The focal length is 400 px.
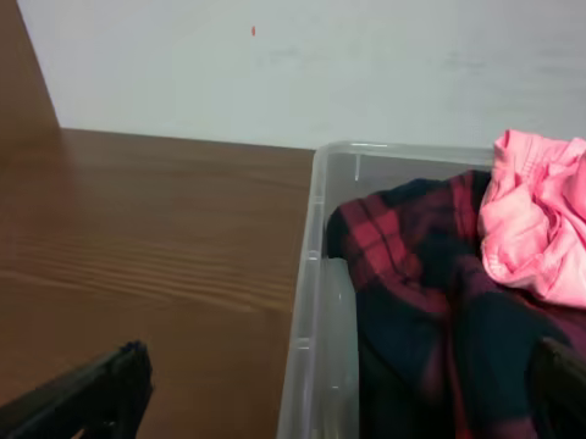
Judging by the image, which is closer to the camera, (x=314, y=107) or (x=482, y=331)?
(x=482, y=331)

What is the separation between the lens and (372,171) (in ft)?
0.964

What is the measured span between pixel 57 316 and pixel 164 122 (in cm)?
39.6

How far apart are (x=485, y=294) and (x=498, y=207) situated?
0.166 feet

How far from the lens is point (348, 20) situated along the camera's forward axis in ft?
1.671

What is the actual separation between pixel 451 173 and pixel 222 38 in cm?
40.8

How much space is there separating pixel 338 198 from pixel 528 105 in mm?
406

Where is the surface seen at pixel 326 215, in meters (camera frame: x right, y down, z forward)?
(0.020, -0.002, 0.231)

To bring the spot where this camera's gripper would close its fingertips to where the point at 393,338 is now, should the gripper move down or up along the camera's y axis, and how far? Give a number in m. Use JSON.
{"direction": "down", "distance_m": 0.027}

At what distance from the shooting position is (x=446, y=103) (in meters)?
0.538

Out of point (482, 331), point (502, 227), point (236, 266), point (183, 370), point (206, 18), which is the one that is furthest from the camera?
point (206, 18)

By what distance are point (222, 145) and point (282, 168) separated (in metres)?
0.130

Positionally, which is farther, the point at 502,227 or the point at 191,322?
the point at 191,322

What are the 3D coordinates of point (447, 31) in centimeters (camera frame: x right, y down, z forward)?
(19.8, -24.2, 49.0)

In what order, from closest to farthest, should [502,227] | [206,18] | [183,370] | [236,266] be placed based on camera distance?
[502,227] → [183,370] → [236,266] → [206,18]

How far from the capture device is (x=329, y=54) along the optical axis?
1.769 ft

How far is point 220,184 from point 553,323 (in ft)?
1.416

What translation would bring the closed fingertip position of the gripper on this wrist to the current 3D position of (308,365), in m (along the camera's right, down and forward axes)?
(-0.003, 0.014, 0.036)

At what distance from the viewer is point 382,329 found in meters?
0.200

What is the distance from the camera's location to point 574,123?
51.3 centimetres

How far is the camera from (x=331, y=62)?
545 millimetres

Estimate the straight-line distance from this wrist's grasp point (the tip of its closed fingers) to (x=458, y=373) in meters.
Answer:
0.098

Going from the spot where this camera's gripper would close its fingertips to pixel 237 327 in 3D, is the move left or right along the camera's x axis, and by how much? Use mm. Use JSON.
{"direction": "left", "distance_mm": 52}

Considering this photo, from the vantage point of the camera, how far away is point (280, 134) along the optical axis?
2.042 ft

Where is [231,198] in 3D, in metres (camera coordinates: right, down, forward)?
(-0.074, -0.026, 0.495)

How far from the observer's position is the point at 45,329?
0.324 metres
